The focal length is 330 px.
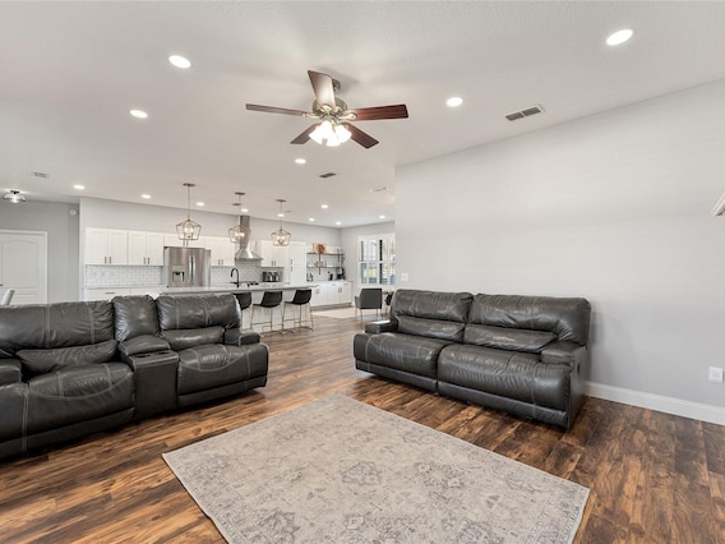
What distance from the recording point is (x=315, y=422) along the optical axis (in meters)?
2.82

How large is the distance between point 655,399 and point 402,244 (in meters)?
3.45

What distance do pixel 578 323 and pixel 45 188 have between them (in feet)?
29.4

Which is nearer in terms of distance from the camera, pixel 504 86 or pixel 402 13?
pixel 402 13

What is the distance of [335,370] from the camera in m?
4.28

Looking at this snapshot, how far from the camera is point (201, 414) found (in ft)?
10.0

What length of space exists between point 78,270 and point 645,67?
34.6 ft

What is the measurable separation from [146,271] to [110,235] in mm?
1096

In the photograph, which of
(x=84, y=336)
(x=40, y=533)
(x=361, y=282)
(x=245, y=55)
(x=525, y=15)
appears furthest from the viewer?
(x=361, y=282)

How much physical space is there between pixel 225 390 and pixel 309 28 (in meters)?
3.14

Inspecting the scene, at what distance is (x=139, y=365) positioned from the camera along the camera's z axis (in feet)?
9.38

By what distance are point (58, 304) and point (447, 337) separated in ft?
12.6

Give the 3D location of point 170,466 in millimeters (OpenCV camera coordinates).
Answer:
(-1262, 1286, 2223)

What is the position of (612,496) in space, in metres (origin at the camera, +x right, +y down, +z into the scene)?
(1.44, 1.29, 1.86)

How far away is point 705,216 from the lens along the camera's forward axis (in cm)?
276

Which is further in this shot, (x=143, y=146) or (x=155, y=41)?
(x=143, y=146)

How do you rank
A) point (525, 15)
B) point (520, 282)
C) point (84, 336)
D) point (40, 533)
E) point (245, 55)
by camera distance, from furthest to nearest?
point (520, 282), point (84, 336), point (245, 55), point (525, 15), point (40, 533)

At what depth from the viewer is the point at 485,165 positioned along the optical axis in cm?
420

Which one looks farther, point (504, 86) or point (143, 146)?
point (143, 146)

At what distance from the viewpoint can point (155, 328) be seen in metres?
3.48

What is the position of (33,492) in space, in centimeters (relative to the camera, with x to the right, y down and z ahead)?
(-192, 129, 200)

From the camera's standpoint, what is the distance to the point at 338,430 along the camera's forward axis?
266 centimetres

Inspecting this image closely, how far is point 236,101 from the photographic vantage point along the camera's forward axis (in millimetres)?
3167
